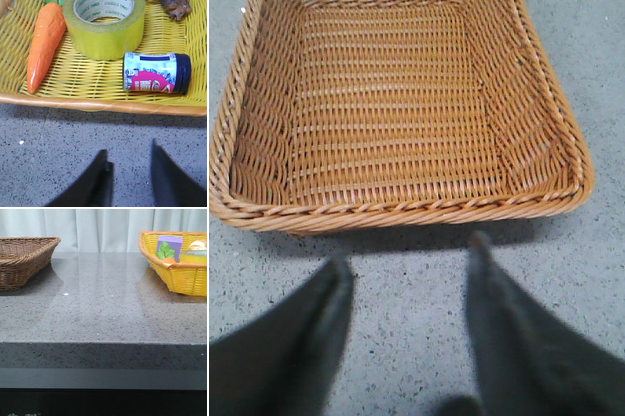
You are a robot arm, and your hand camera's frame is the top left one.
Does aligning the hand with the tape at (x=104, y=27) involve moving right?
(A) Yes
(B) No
(B) No
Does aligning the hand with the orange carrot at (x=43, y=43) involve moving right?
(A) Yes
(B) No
(B) No
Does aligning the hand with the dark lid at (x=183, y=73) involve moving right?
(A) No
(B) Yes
(B) Yes
